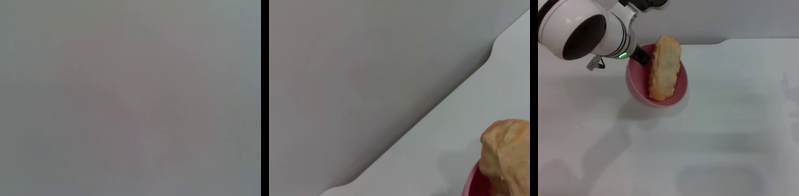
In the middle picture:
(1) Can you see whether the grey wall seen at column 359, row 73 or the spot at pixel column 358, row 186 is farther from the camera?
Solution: the spot at pixel column 358, row 186
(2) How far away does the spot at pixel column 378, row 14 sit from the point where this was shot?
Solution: 0.298 metres
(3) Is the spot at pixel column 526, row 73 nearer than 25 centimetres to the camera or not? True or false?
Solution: false
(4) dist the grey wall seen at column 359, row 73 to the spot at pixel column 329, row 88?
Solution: 0.044 metres
